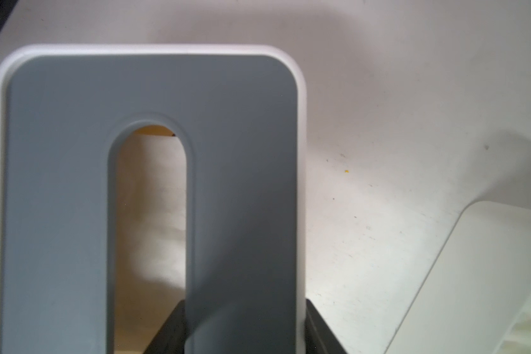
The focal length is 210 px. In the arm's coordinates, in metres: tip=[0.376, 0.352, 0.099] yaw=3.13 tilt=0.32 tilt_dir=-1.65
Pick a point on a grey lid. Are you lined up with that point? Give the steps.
Grey lid: at (148, 86)
Spot straight below the gripper: (243, 310)
Offset right in the image ~ -0.036 m
Offset up in the image ~ 0.088 m
Image right, in the arm's axes = (cos(yaw), sin(yaw)) = (cos(3.13), sin(3.13)) = (-1.000, 0.012)
Image up, in the arm's axes = (-sin(yaw), cos(yaw)) = (-0.012, -1.000)
Move = offset right * image right + offset up * image up = -0.036 * (-1.000, 0.012) + 0.088 * (-0.012, -1.000) = (0.035, -0.088) m
New position = tip + move = (0.376, 0.352) + (0.035, -0.088) = (0.411, 0.264) m
Distance to move = sqrt(0.035**2 + (-0.088)**2) = 0.095 m
Lined up (within 0.02 m)? 0.095 >= 0.02, so no
